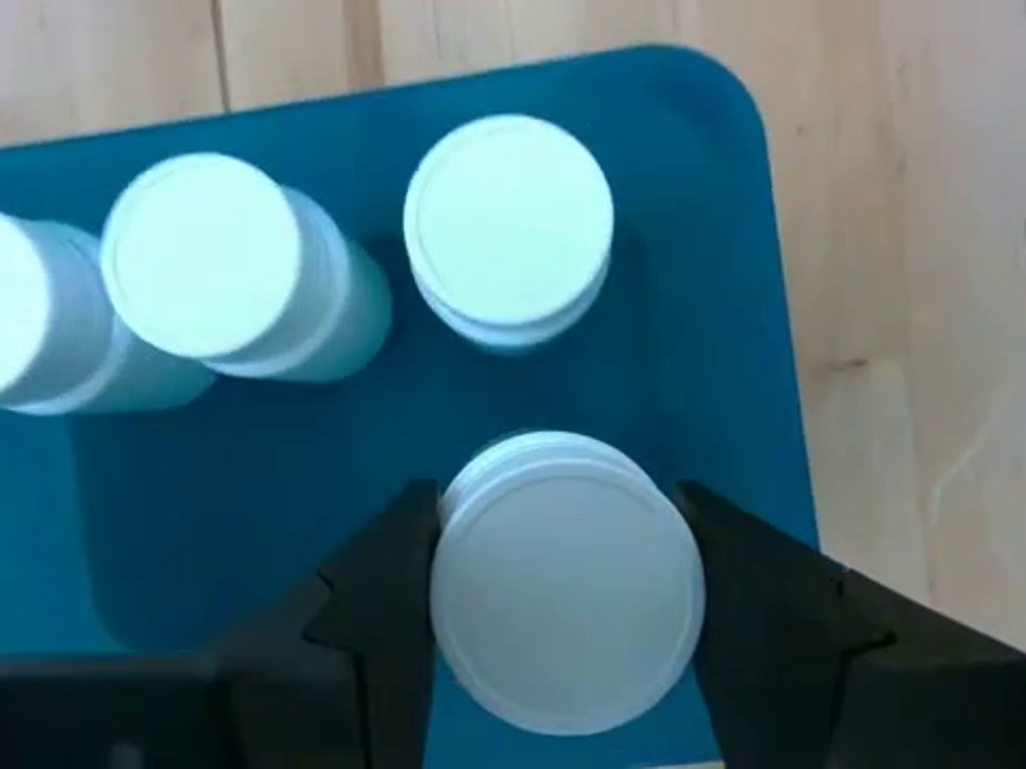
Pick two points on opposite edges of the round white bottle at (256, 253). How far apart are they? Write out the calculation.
True size: about 3.2 cm
Endpoints: (212, 366), (282, 189)
Size in pixels = sqrt((282 - 212)^2 + (366 - 189)^2) = 190 px
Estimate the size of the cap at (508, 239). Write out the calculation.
True size: about 3.5 cm
Endpoints: (508, 116), (508, 323)
Size in pixels = 323 - 116 = 207 px
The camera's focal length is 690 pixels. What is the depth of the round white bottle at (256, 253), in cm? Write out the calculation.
Distance = focal length * true size / size in pixels = 690 * 3.2 / 190 = 11.6 cm
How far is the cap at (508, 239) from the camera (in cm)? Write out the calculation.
Distance = focal length * true size / size in pixels = 690 * 3.5 / 207 = 11.7 cm
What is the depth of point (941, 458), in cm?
18.5
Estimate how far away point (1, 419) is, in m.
0.192
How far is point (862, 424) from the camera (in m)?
0.186
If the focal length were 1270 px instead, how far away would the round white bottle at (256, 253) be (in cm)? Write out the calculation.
Distance = focal length * true size / size in pixels = 1270 * 3.2 / 190 = 21.4 cm
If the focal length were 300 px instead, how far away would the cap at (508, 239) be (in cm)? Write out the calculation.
Distance = focal length * true size / size in pixels = 300 * 3.5 / 207 = 5.1 cm
